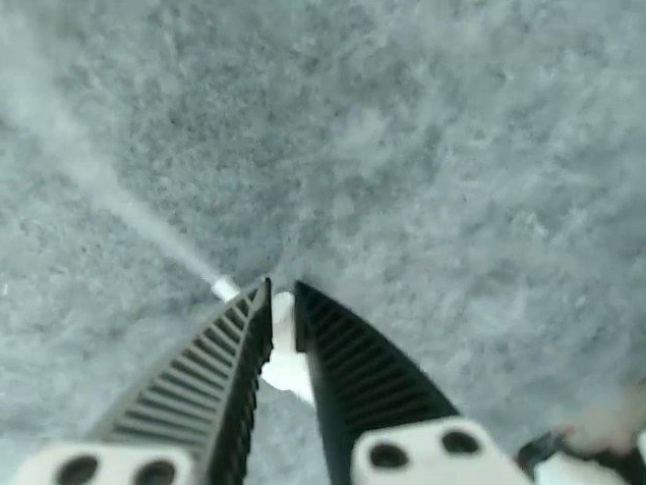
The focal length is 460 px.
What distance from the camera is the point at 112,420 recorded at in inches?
3.30

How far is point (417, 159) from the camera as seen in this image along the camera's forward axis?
0.465ft

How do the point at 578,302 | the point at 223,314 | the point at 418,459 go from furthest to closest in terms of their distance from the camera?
the point at 578,302 → the point at 223,314 → the point at 418,459

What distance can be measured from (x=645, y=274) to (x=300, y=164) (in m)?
0.121

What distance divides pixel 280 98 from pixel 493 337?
0.105m

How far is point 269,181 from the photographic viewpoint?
0.141 meters

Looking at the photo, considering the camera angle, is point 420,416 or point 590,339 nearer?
point 420,416

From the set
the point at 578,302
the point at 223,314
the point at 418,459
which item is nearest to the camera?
the point at 418,459

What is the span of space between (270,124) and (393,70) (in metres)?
0.040

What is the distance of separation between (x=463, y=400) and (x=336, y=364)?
8.2cm

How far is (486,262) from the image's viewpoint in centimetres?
15.1

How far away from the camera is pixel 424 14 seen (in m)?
0.133

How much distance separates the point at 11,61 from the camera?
0.130 meters

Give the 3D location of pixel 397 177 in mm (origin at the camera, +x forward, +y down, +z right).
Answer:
(143, -20, 23)

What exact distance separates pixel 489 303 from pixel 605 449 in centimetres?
7.5

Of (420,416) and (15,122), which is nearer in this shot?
(420,416)

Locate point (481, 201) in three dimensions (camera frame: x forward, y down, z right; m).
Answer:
(0.146, -0.013, 0.050)

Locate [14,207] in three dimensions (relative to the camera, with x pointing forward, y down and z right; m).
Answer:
(0.139, -0.011, -0.094)

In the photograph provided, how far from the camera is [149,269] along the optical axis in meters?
0.145

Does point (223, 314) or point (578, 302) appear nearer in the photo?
point (223, 314)

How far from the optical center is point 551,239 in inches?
5.91

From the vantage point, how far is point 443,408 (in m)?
0.088

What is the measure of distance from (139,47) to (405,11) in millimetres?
77
